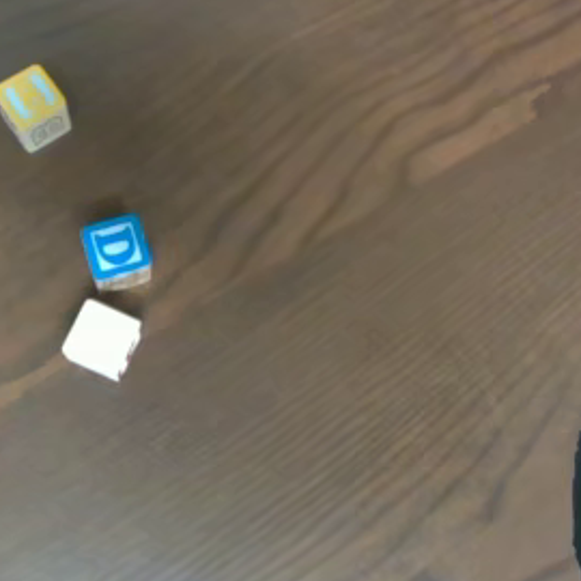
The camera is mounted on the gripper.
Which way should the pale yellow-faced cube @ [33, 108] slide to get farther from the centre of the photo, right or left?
left
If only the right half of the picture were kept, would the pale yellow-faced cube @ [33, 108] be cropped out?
yes
